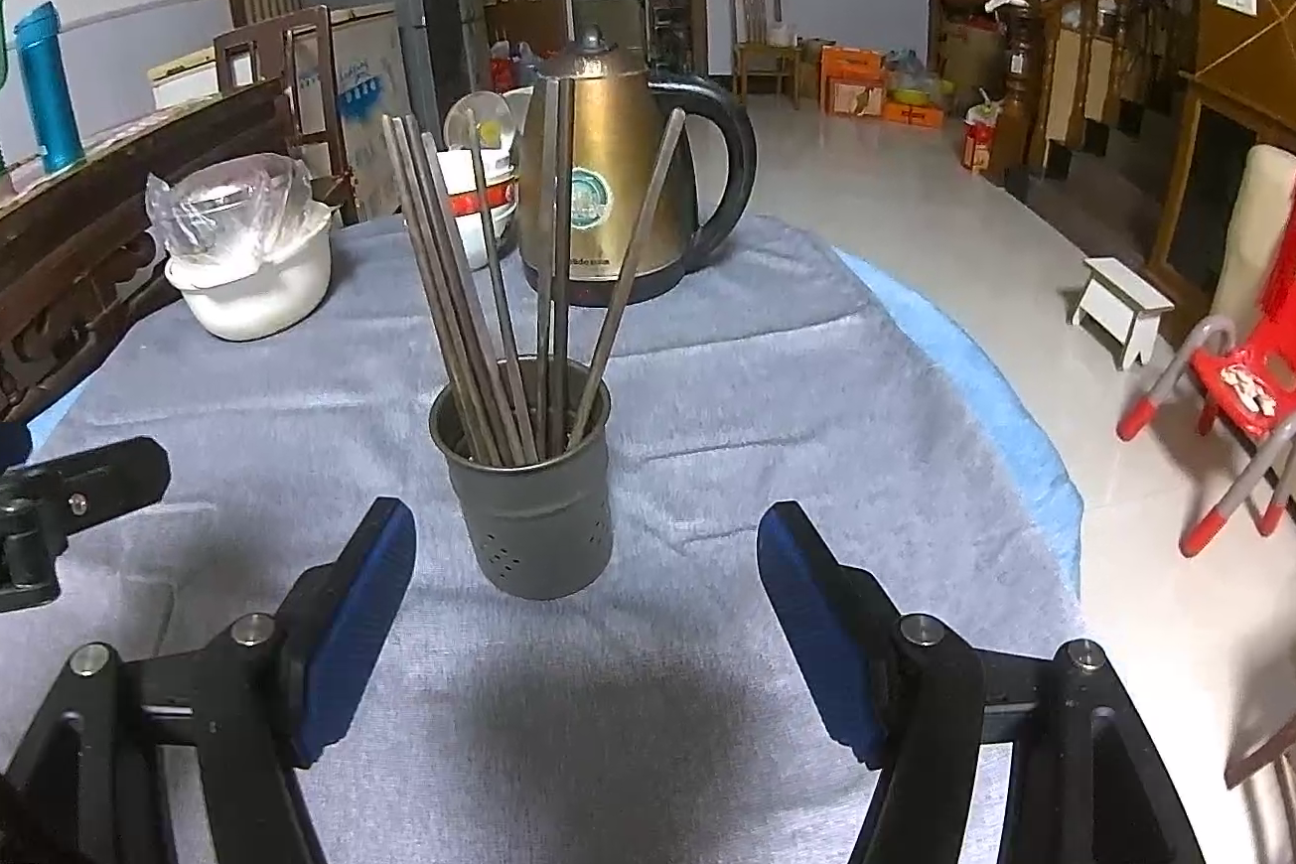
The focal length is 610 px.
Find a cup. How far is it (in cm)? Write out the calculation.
Location: (540, 519)
Edges: (455, 494), (607, 489)
Size in pixels = sqrt((607 - 455)**2 + (494 - 489)**2) = 152 px
Actual size ~ 6.8 cm
Distance = focal length * actual size / size in pixels = 610 * 6.8 / 152 = 27.3 cm
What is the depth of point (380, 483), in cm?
36.8
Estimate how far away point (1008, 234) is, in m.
2.003
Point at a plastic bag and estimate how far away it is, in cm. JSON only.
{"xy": [220, 219], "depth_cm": 46.1}
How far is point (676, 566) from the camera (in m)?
0.302
